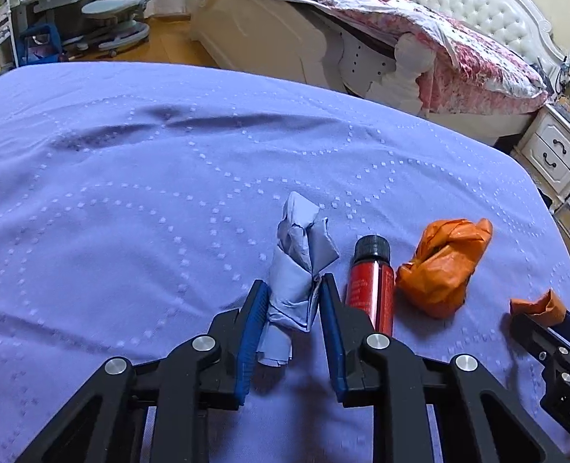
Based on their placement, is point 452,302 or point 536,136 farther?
point 536,136

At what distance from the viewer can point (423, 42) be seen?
455mm

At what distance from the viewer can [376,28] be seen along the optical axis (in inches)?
20.57

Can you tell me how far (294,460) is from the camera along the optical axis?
0.311ft

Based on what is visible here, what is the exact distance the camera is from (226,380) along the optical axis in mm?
67

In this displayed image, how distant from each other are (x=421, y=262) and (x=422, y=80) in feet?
1.971

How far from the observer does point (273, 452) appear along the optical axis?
3.77 inches

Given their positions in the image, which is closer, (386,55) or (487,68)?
(386,55)

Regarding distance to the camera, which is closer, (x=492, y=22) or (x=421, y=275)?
(x=421, y=275)

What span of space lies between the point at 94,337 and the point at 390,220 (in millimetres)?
183

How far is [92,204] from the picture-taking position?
0.146 m

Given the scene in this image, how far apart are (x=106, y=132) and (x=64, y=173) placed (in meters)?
0.047

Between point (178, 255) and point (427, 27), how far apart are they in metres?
0.586

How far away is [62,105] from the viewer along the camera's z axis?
0.645ft

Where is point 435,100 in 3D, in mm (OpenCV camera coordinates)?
(399, -343, 650)

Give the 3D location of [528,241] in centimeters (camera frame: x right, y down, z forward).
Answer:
(22.1, 1.3, 20.0)

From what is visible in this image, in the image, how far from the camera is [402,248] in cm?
17.1
